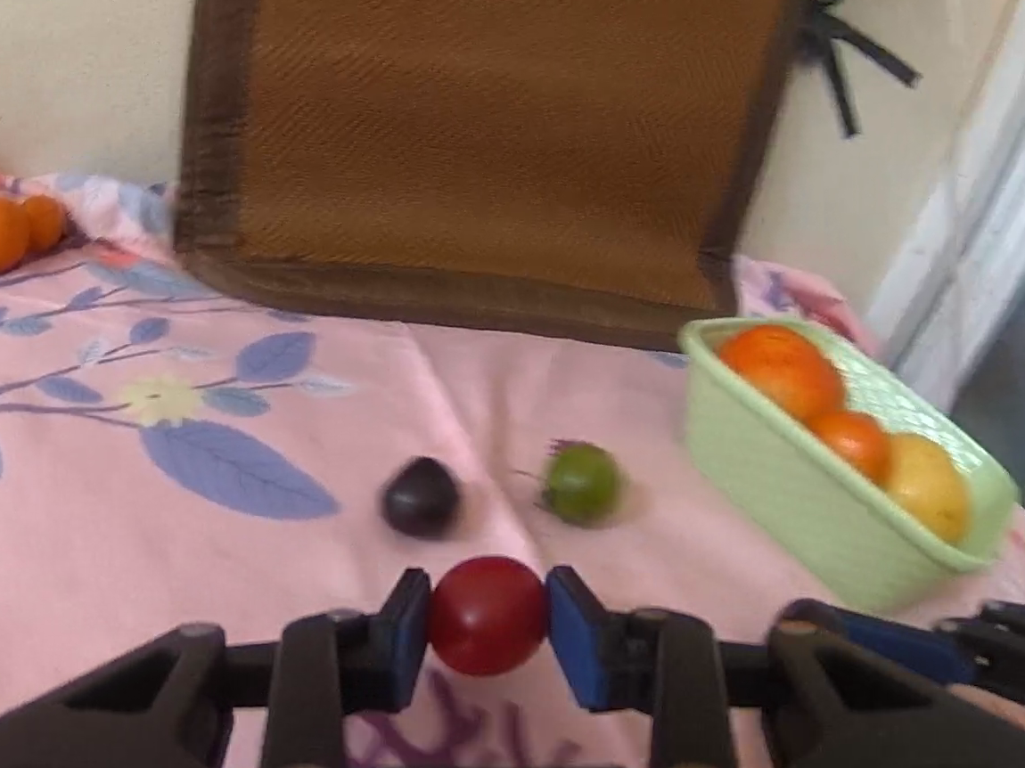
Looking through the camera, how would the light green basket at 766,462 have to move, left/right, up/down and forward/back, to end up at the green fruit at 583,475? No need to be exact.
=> 3 inches left / 0 inches down / 1 inch back
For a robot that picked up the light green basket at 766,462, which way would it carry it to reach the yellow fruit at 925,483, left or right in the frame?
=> Right
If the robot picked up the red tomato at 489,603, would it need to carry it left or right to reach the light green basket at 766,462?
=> Right
